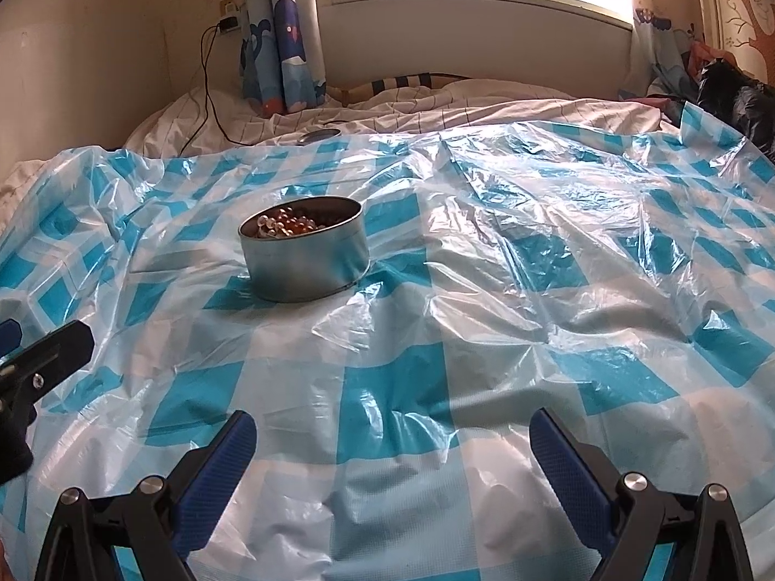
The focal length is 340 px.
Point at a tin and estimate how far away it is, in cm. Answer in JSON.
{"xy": [303, 265], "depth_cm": 21.7}
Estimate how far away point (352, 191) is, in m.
0.372
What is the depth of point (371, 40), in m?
0.803
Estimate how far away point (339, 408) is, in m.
0.155
